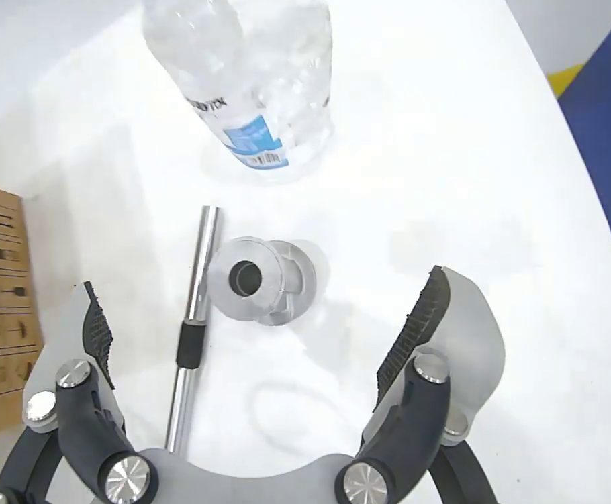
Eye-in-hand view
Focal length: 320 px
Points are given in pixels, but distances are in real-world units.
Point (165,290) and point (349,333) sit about 14.7cm from each other.
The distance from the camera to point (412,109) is 22.3cm.
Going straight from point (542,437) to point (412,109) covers 21.3cm.
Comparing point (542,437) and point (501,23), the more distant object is point (501,23).
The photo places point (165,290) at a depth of 24.6cm.
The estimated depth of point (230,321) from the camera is 23.2cm.
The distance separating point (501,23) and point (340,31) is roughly 10.7cm.
